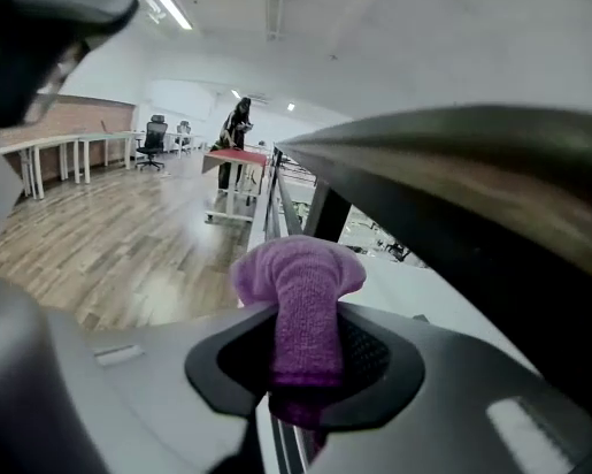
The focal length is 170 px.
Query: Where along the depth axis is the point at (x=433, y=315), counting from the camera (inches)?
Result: 49.9 inches
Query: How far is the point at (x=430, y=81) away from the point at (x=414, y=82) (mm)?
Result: 409 millimetres
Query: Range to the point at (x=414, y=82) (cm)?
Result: 251.4 centimetres
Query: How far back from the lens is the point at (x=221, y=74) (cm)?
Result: 270.4 centimetres
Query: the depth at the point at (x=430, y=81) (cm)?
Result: 221.1 centimetres
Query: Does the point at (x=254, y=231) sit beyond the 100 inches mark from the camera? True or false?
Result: false
